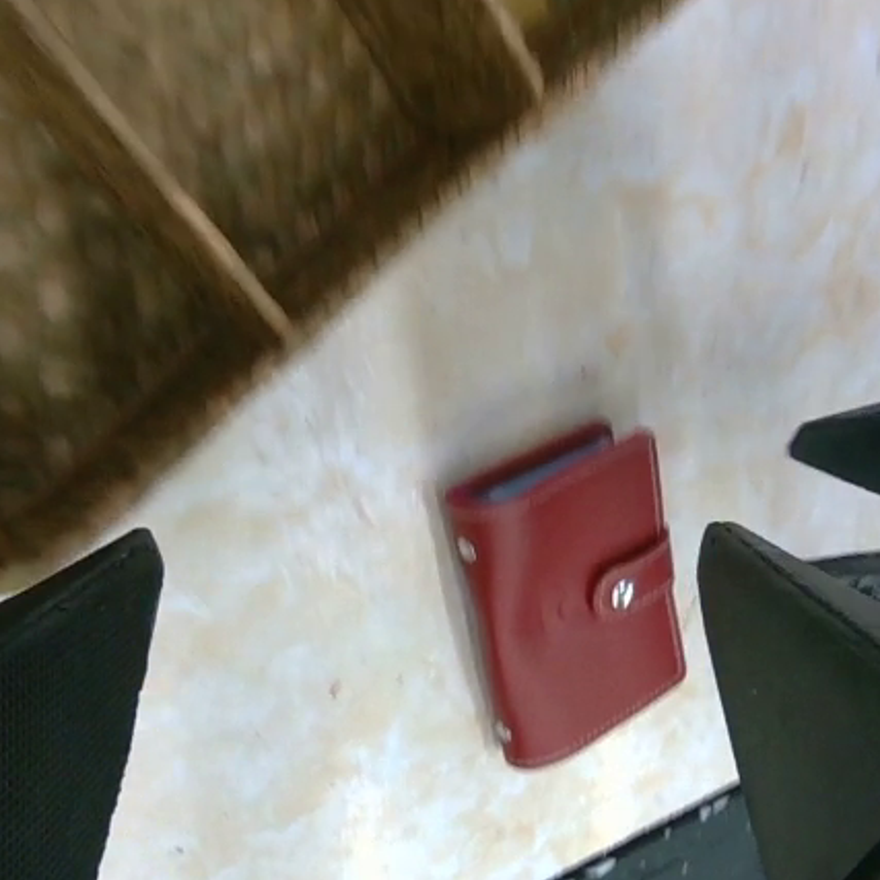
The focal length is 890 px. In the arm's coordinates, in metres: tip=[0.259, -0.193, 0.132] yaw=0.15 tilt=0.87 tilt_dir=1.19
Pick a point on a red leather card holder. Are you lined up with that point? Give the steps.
Red leather card holder: at (557, 514)
Where the gripper would land if it went straight down: (223, 446)
Offset right in the image ≈ 0.102 m
Offset up in the image ≈ -0.028 m
Image right, in the arm's axes = (cos(yaw), sin(yaw)) = (cos(0.15), sin(0.15)) = (0.989, 0.149)
Image up, in the arm's axes = (-sin(yaw), cos(yaw)) = (-0.149, 0.989)
Move = offset right · image right + offset up · image up = 0.102 · (0.989, 0.149) + (-0.028) · (-0.149, 0.989) = (0.105, -0.012) m
Goal = tip + move = (0.259, -0.193) + (0.105, -0.012) = (0.364, -0.205) m
Length of the move = √(0.105² + (-0.012)²) = 0.106 m
Lined up (within 0.02 m)? 0.106 ≥ 0.02, so no
